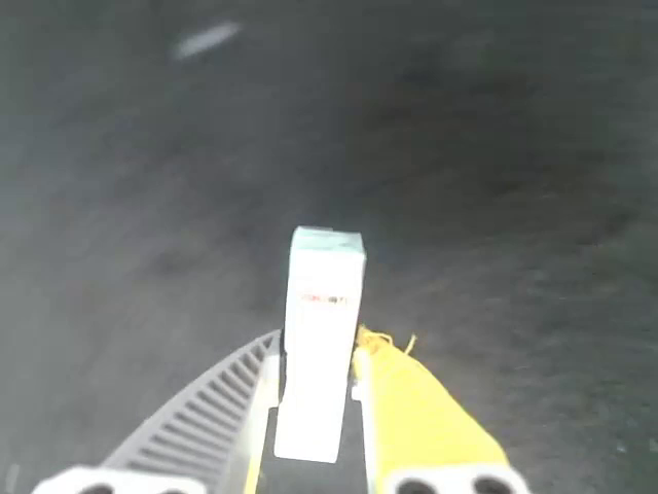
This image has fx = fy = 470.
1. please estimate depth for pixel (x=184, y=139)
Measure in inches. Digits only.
5.6
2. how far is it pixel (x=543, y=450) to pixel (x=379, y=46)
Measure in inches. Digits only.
6.7
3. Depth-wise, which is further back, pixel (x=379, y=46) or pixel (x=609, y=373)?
pixel (x=609, y=373)
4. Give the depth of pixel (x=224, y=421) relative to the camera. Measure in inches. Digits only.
3.6
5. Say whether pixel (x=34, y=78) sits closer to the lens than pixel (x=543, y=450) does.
yep
